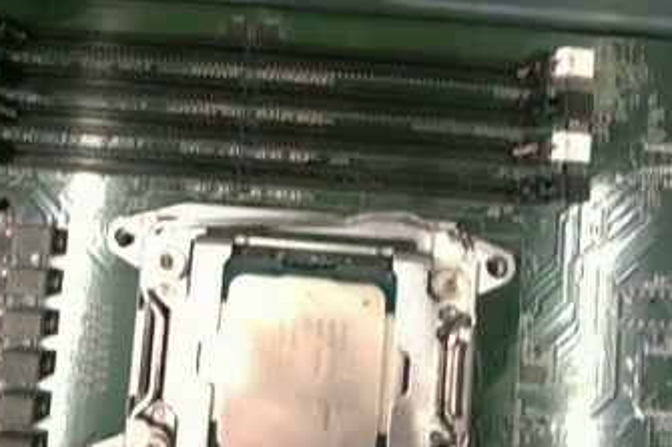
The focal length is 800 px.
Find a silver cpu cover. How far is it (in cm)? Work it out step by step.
Pixel: (297, 333)
Edges: (133, 357), (472, 372)
Span in pixels = √((472 - 133)² + (372 - 357)²) = 339 px
True span ≈ 8.2 cm
Depth = focal length × true span / span in pixels = 800 × 8.2 / 339 = 19.4 cm
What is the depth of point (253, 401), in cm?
19.0
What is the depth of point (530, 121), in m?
0.198
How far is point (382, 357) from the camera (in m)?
0.192
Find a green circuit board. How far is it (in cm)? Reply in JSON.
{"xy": [662, 343], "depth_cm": 19.9}
